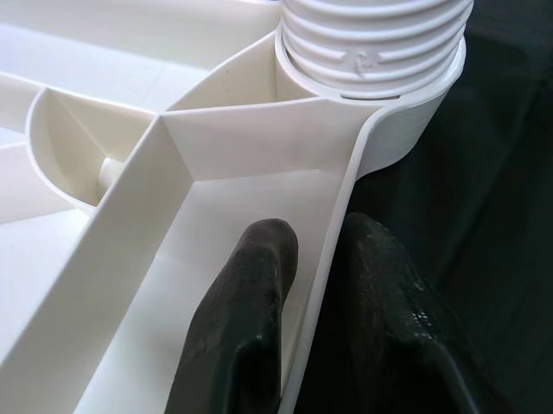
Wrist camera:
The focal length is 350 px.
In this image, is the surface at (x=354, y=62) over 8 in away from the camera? no
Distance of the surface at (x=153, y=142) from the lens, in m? 0.115 m
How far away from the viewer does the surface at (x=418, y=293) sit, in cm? 6.1 cm
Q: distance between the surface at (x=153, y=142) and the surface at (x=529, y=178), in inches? 5.2 in
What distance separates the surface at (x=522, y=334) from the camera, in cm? 10.2 cm
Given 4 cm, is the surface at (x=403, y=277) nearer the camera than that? no
